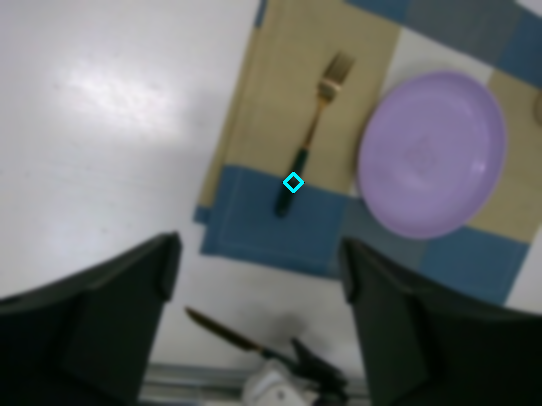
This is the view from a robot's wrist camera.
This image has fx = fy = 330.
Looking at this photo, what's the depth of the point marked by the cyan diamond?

38.4 centimetres.

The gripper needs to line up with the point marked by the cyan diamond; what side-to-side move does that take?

Right 3.0 centimetres.

